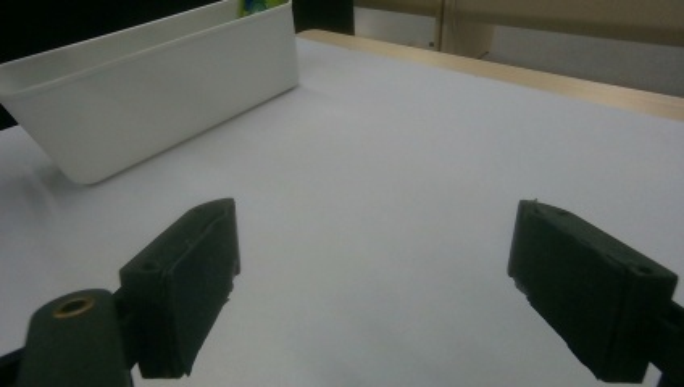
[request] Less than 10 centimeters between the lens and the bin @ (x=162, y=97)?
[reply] no
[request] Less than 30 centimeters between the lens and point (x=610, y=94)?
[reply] no
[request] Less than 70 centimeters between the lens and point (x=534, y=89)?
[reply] yes
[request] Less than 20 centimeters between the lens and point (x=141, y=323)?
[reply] yes
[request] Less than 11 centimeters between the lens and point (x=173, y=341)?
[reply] yes
